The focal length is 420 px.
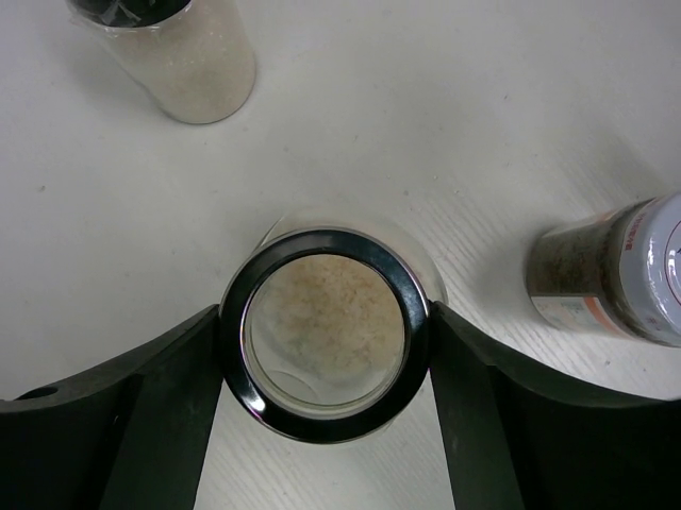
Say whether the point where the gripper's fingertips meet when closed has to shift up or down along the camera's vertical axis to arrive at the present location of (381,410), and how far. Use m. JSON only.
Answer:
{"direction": "down", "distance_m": 0.027}

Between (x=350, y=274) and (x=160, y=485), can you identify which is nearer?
(x=160, y=485)

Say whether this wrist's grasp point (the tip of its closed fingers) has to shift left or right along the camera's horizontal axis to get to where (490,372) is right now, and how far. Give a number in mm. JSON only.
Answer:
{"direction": "right", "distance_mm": 35}

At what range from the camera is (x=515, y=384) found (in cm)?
7.7

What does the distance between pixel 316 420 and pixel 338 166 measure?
15.0 cm

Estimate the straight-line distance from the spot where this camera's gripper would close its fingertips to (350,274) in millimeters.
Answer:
20

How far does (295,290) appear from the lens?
13.8cm

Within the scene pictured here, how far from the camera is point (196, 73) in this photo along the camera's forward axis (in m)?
0.196

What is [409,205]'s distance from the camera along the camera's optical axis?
0.237 meters

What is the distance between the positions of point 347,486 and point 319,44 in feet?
0.814

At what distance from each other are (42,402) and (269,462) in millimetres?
179

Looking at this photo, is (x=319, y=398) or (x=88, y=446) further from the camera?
(x=319, y=398)

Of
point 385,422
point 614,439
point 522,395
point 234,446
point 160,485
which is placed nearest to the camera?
point 614,439

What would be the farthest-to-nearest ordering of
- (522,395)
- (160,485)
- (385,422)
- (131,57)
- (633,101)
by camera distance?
(633,101)
(131,57)
(385,422)
(160,485)
(522,395)

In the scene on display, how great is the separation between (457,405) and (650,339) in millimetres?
100

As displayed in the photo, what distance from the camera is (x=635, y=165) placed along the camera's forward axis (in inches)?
9.48

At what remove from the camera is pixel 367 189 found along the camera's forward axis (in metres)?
0.237

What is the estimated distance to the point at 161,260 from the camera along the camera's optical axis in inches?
9.12

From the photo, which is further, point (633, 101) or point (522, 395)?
point (633, 101)

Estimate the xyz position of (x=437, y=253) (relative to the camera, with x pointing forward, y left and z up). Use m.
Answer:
(0.235, -0.053, 0.003)

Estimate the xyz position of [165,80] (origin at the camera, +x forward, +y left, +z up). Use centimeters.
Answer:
(19.5, 8.3, 8.3)

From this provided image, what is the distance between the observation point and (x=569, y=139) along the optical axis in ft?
0.792

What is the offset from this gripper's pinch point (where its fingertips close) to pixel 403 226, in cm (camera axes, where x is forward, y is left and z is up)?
(8.6, -3.9, 3.7)

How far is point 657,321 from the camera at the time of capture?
14.4 cm

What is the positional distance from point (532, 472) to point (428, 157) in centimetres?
19.6

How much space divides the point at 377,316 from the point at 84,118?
0.700 feet

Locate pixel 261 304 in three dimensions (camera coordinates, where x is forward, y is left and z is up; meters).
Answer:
(0.137, 0.026, -0.015)
